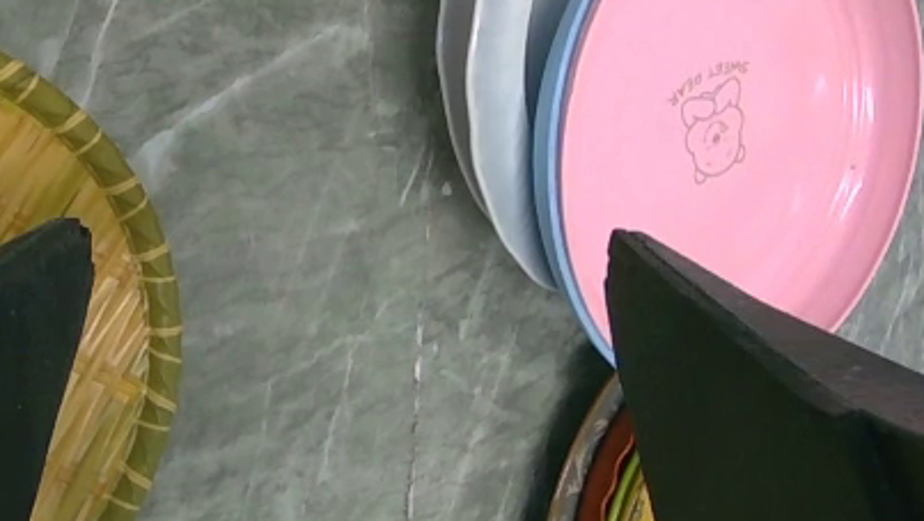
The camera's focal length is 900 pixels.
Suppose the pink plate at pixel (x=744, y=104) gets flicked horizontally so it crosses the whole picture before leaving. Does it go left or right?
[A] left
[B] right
A
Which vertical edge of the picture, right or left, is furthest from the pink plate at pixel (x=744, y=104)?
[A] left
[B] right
A
